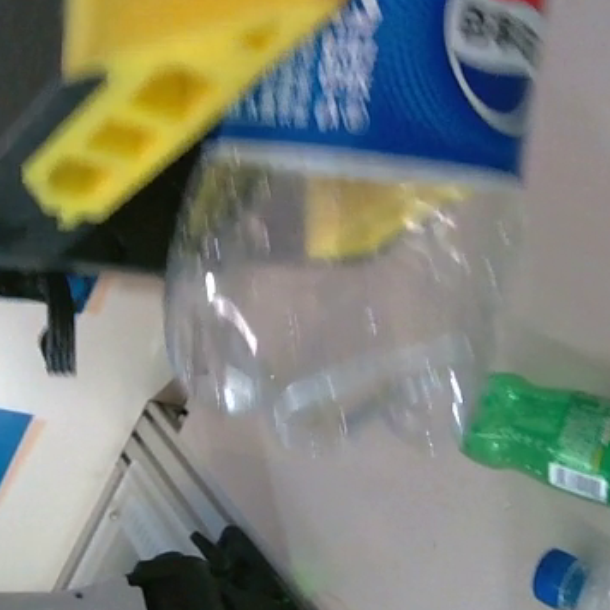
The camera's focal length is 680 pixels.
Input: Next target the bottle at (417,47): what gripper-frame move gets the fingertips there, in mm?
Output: 15 mm to the right, 60 mm up, 26 mm forward
